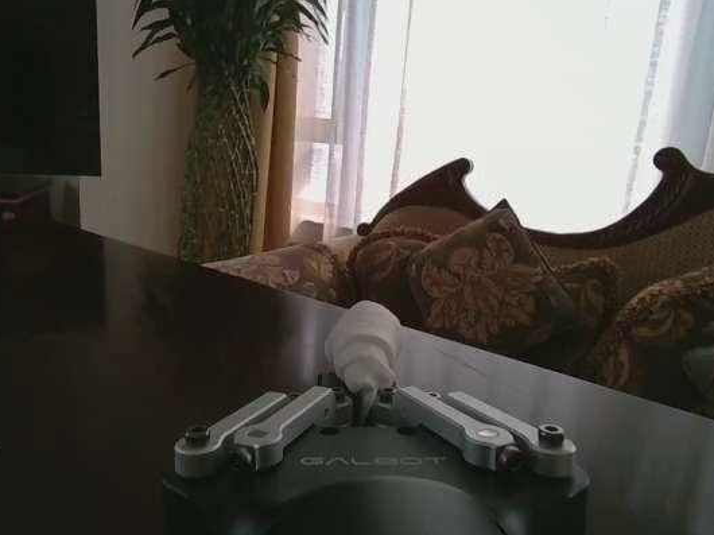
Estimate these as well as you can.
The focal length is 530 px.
Q: From where this photo was taken, how far away is pixel [685, 531]? Answer in a sentence.
A: By my estimate, pixel [685, 531] is 0.23 meters from the camera.
Q: Tell me how far into the scene pixel [4, 351] sits, measured from the camera. Answer in a sentence.
A: Pixel [4, 351] lies at roughly 0.33 meters from the camera.
Q: Distance, pixel [685, 531] to pixel [4, 351]? Answer in a sentence.
A: The Euclidean distance from pixel [685, 531] to pixel [4, 351] measures 0.39 meters.
Q: Guess how far pixel [668, 506] is from the lens. Answer in a sentence.
A: The range from the camera to pixel [668, 506] is 0.24 meters.
Q: What depth does the camera see pixel [570, 279] at? Answer in a sentence.
A: The depth of pixel [570, 279] is 1.32 meters.
Q: How far would I have to move to get from pixel [493, 307] to pixel [668, 506] in a straight line? Answer in a sentence.
A: The Euclidean distance from pixel [493, 307] to pixel [668, 506] measures 1.01 meters.
